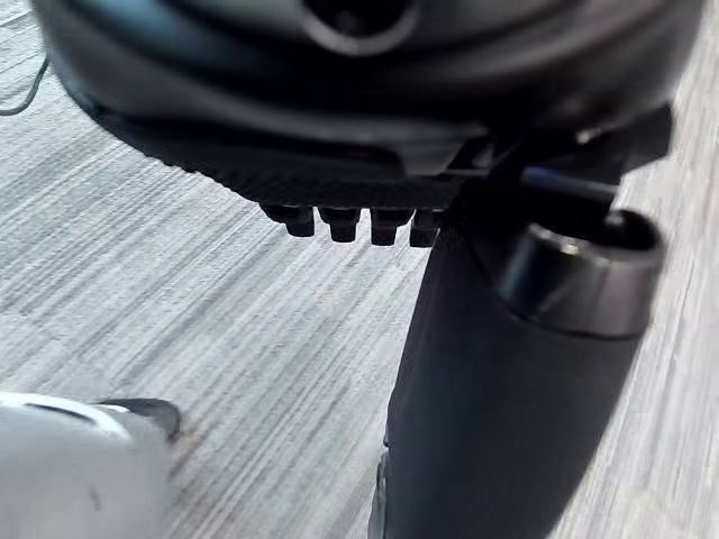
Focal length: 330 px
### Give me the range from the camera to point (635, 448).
0.837 m or so.

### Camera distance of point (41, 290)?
Point (41, 290) sits about 0.435 m away.

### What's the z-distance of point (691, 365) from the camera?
About 1.029 m.

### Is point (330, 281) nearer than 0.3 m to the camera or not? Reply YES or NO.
NO

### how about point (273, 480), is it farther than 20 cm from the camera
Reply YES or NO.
YES

